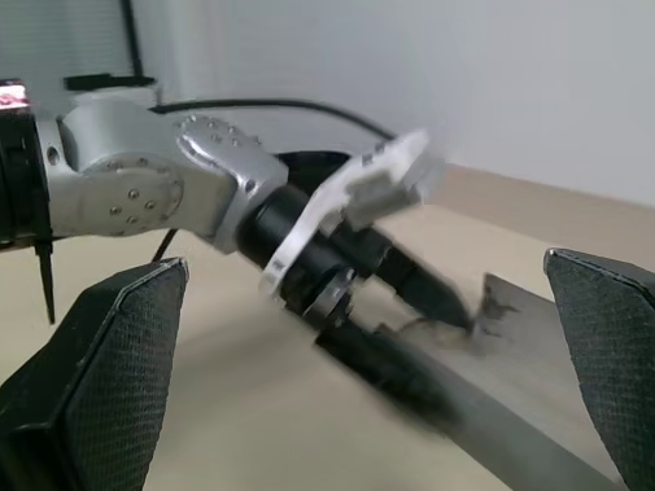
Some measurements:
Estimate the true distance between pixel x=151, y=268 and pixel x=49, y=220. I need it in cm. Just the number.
17.3
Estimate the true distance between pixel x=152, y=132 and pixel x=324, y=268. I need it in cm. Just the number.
11.0
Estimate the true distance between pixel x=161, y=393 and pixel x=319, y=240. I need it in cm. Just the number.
18.9
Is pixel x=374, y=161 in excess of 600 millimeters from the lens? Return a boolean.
false
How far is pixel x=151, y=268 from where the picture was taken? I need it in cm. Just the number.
8.8
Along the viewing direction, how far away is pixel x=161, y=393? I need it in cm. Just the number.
8.4
